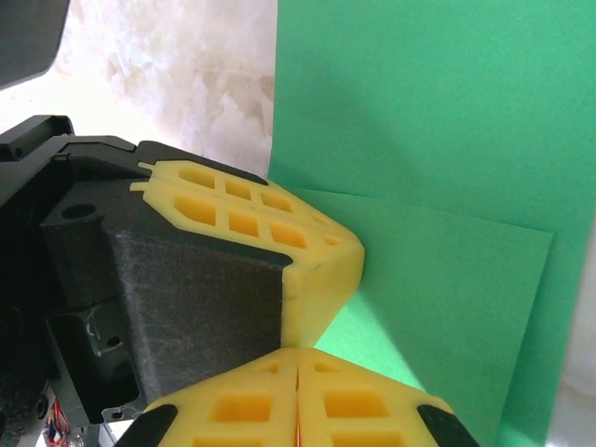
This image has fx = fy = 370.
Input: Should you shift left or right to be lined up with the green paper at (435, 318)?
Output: right
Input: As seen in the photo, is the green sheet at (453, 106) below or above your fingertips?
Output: above
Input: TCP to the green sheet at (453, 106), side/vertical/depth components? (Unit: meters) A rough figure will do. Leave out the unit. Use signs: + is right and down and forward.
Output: +0.04, -0.06, +0.02
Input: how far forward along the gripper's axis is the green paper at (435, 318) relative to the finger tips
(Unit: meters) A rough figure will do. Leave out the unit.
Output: 0.01
